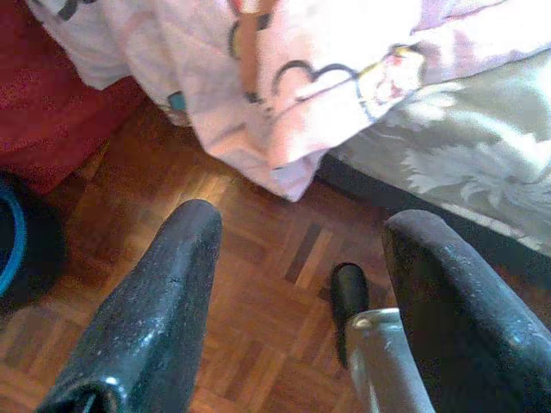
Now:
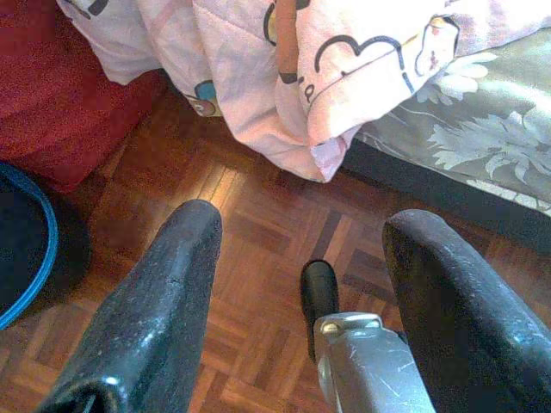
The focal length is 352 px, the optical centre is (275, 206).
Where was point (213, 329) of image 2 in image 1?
hidden
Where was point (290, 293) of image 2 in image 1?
[268, 305]
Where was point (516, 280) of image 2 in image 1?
hidden
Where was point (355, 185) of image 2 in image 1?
[336, 200]
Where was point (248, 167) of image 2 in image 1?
[231, 179]
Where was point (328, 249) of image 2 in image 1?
[307, 263]
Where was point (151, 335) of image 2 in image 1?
on the gripper
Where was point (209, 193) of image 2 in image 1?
hidden
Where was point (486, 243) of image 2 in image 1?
hidden
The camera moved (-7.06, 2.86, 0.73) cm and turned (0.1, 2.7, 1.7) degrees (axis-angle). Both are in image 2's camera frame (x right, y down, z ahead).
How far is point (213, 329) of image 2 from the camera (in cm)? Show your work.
Same point in image 1: hidden, so can't triangulate
Depth by eye ≈ 70.0 cm
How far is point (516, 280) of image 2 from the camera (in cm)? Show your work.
Same point in image 1: hidden, so can't triangulate
Depth by eye ≈ 70.3 cm
